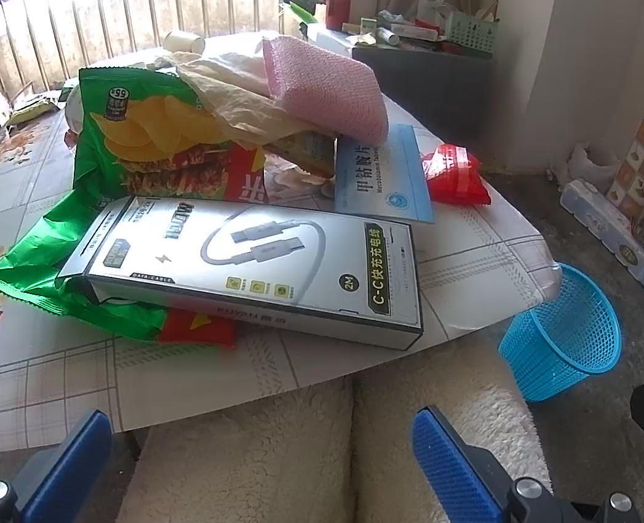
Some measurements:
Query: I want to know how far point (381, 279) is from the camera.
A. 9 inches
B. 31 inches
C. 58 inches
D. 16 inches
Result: A
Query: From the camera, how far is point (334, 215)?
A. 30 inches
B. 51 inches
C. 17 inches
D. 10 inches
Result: D
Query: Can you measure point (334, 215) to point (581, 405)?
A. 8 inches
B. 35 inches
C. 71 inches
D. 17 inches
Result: B
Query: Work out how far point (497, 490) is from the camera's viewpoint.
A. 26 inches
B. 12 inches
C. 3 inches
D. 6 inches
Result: C
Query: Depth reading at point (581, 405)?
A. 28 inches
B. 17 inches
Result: A
